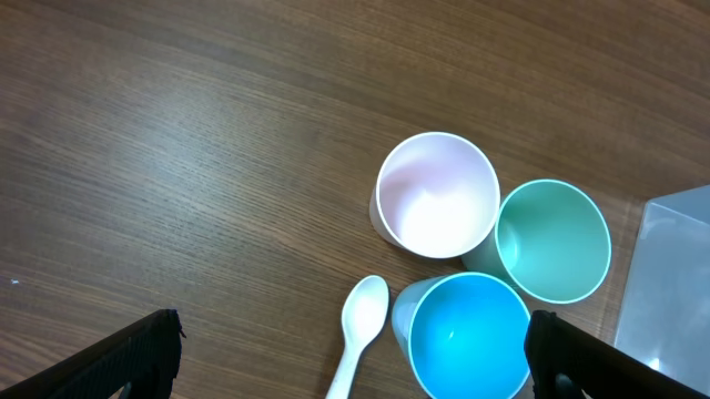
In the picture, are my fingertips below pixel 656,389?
No

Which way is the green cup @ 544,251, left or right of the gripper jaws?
Right

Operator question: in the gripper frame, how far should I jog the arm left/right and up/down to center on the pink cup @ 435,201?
Right by 6.4cm, then down by 5.5cm

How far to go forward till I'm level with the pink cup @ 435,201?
~18.9cm

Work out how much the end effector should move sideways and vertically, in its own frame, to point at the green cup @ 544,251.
Right by 14.1cm, then down by 8.0cm

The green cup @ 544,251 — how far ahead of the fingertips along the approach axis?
~15.3cm

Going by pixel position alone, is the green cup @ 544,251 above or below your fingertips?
Above

